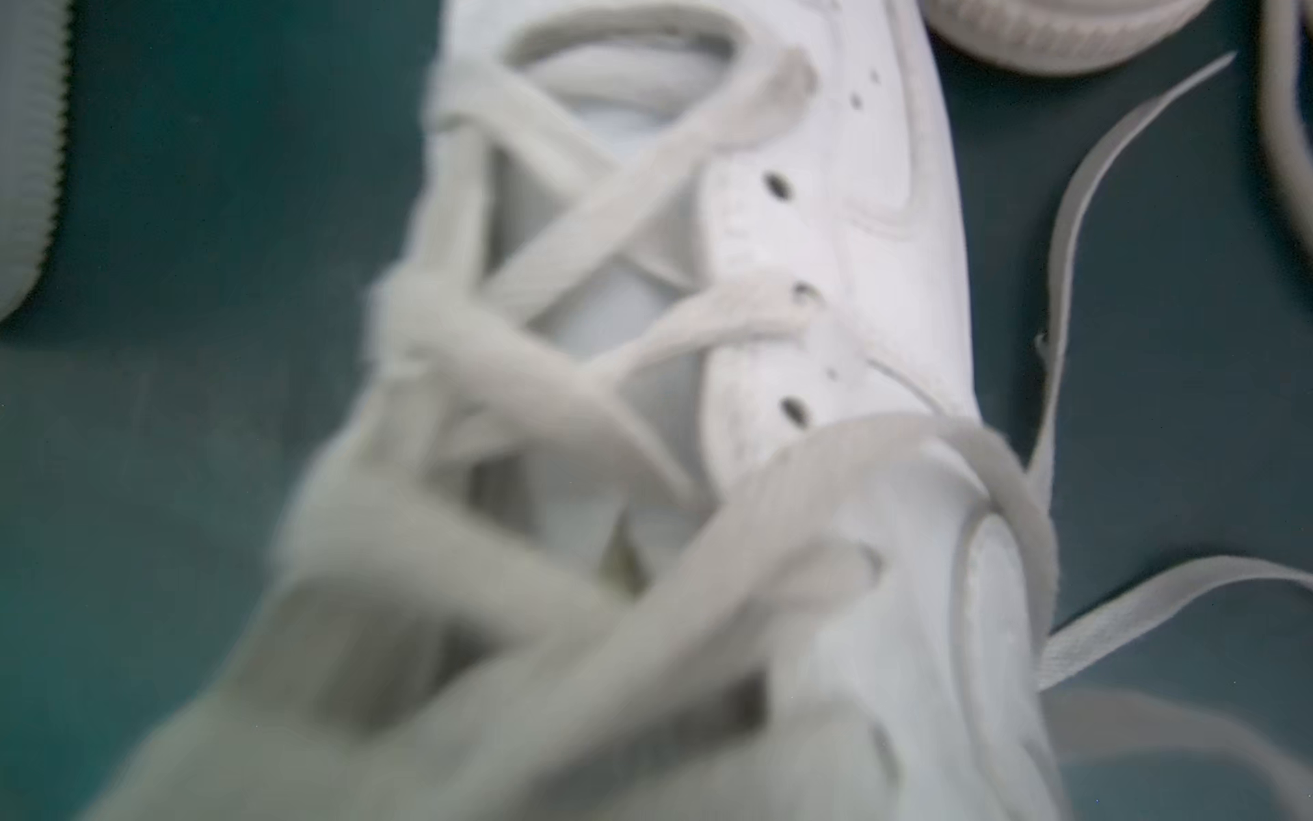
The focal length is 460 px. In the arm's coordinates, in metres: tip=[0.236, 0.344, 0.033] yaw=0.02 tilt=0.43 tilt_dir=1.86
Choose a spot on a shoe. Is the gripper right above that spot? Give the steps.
Shoe: pixel (817, 213)
Spot straight below the gripper: (676, 606)
Error right in the image ~ 0.025 m
Error up in the image ~ 0.079 m
Image right, in the arm's axes = (cos(yaw), sin(yaw)) = (cos(0.02), sin(0.02)) = (1.000, 0.020)
Image up, in the arm's axes = (-sin(yaw), cos(yaw)) = (-0.020, 1.000)
Move = error right * image right + error up * image up = 0.025 * (1.000, 0.020) + 0.079 * (-0.020, 1.000) = (0.023, 0.080) m
Goal = tip + move = (0.236, 0.344) + (0.023, 0.080) = (0.259, 0.424) m
Distance to move = sqrt(0.023**2 + 0.080**2) = 0.083 m
Lined up (within 0.02 m)? 0.083 >= 0.02, so no
